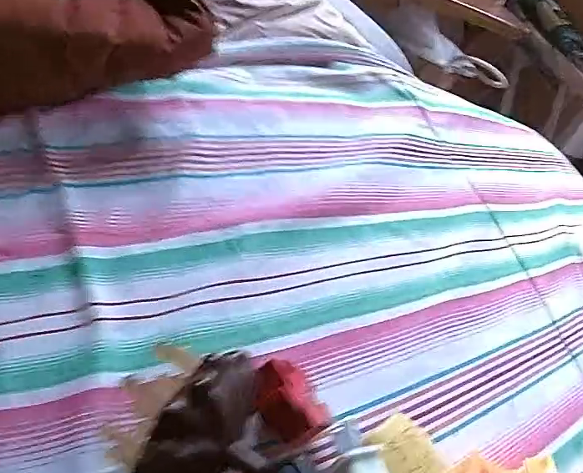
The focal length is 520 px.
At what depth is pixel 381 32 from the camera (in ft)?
2.017

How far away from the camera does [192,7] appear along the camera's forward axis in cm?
28.5

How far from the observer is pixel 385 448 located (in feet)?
0.672

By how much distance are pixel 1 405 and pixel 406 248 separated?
0.253m

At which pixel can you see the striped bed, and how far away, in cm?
(61,264), 21.3 cm

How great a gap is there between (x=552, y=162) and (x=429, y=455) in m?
0.490

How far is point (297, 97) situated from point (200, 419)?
0.295 metres

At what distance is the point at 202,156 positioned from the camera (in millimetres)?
298

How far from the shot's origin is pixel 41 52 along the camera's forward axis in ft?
0.770

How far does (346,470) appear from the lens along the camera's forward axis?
0.184m

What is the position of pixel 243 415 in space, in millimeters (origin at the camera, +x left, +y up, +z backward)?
(15, -59, -164)

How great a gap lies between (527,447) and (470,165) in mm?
254

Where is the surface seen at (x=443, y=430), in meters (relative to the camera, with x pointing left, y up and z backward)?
(-0.086, -0.096, -0.253)

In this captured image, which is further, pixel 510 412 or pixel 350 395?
pixel 510 412

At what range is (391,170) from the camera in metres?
0.376

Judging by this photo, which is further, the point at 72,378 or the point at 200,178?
the point at 200,178

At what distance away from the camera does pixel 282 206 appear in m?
0.300

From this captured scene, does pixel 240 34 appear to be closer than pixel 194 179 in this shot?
No

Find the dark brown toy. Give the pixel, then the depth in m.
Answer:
[195,439], 0.148 m
